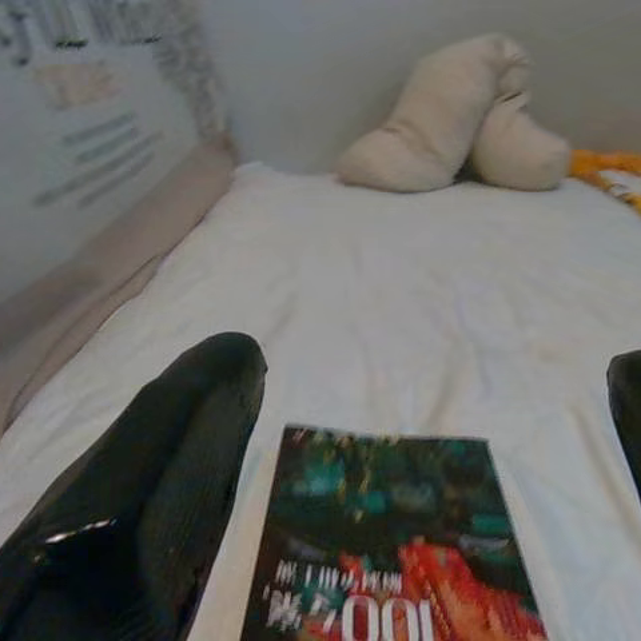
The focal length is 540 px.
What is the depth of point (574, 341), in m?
0.549
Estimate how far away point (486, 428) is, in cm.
41.2
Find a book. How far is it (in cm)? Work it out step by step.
Position in the image: (389, 544)
Edge pixels: (263, 533), (513, 533)
Span in the image = 513 - 263 = 250 px
Real span ≈ 14.6 cm
Distance from the camera = focal length * real span / span in the image = 540 * 14.6 / 250 = 31.5 cm
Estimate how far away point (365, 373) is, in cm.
47.1
